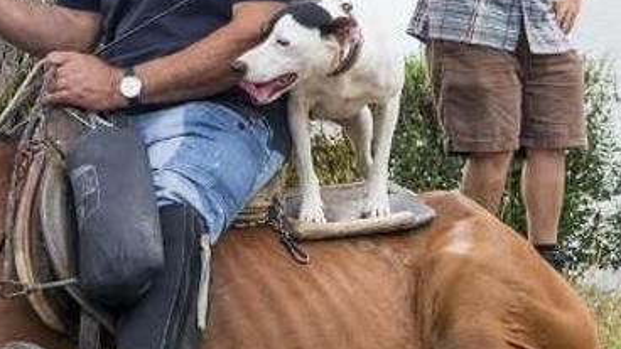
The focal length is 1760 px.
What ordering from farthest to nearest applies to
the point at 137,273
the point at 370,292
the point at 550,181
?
the point at 550,181 → the point at 370,292 → the point at 137,273

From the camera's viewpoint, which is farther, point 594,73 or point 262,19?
point 594,73

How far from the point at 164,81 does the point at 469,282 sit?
1022 millimetres

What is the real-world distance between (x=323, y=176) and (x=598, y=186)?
3.80 m

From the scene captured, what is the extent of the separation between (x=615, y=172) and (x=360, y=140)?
17.5 feet

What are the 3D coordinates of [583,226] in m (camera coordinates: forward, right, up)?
(10.09, 1.54, -0.29)

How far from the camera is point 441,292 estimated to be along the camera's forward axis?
4.79 meters

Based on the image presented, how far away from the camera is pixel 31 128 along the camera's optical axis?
4469mm

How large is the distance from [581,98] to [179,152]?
3.57 meters

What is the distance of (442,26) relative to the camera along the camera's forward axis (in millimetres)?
7275

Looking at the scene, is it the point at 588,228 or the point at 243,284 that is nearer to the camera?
the point at 243,284

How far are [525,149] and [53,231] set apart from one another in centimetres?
386

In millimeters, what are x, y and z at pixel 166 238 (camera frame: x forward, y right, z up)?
(4157, -340, -152)

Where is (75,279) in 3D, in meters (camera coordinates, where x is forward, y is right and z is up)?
(4.13, -0.55, -0.25)

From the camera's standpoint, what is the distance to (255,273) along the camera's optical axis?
463cm

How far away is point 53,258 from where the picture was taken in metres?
4.12

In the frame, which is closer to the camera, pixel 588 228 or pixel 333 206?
pixel 333 206

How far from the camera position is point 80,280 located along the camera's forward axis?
4.09 meters

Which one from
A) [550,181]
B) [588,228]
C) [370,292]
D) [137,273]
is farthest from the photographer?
[588,228]

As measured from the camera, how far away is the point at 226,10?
457 centimetres

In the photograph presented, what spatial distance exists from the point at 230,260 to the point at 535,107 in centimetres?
315

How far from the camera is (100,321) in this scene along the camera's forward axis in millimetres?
4138

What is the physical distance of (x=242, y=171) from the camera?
4.46 meters
